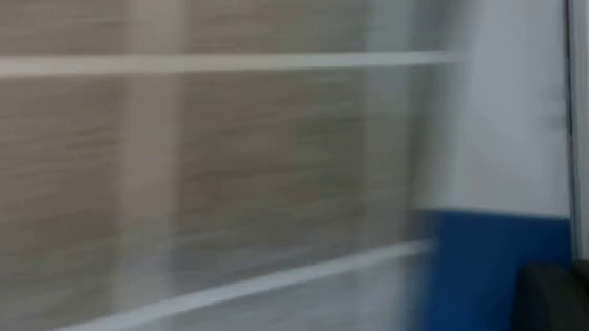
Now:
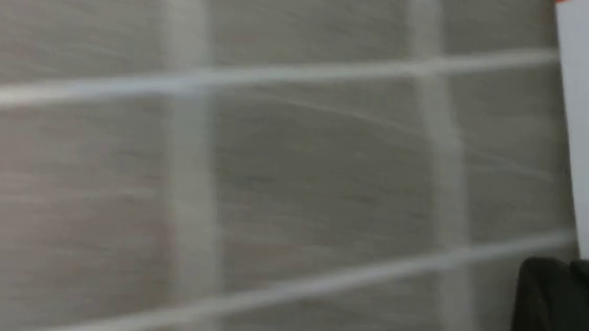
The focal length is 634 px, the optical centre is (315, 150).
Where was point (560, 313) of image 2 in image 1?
on the gripper
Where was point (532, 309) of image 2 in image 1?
on the gripper
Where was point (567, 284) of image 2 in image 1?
on the gripper
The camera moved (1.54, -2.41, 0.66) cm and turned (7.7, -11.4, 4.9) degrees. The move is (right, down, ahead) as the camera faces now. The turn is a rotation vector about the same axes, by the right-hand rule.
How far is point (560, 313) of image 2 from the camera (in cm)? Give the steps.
Same point in image 1: it moves with the camera, so can't triangulate
Depth: about 9.1 cm
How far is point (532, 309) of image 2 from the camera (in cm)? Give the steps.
Same point in image 1: it moves with the camera, so can't triangulate
Depth: about 10.2 cm
